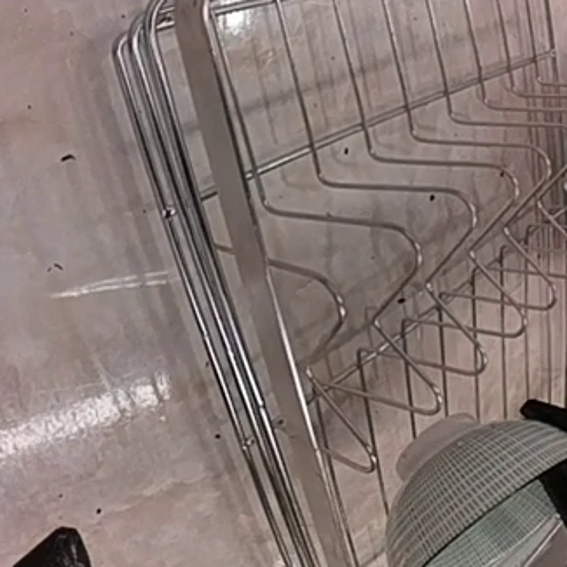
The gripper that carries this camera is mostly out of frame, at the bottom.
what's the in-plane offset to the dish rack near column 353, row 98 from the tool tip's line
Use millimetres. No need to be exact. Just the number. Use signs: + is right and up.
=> (15, 27)
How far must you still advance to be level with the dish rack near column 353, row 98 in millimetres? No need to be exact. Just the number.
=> 235
